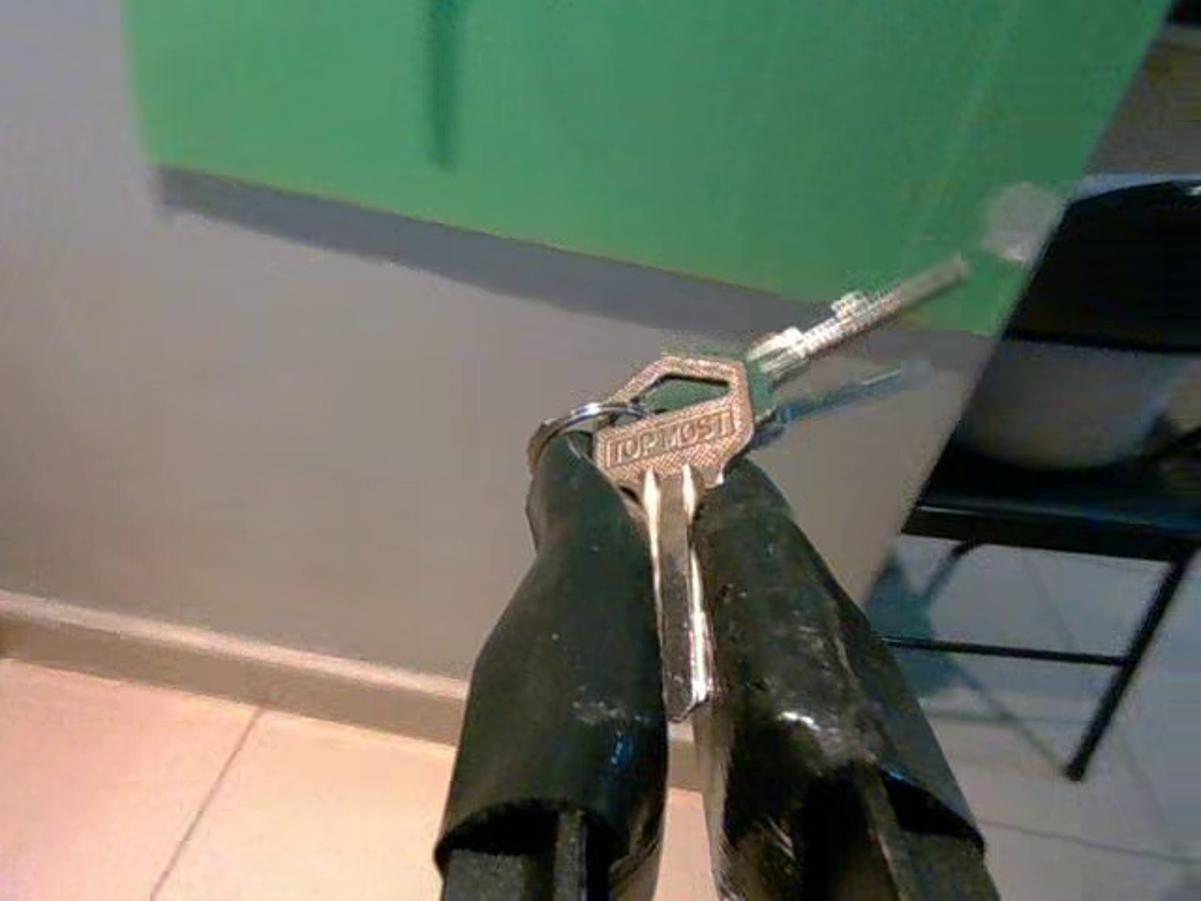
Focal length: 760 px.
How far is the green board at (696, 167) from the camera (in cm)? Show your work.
Real span ~ 60.4 cm
Opposite edges: (164, 167), (1081, 167)
Span in pixels = 1081 - 164 = 917 px
Distance = focal length * real span / span in pixels = 760 * 60.4 / 917 = 50.1 cm
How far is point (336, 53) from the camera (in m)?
0.480
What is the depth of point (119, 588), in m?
0.838
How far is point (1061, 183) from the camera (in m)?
0.462
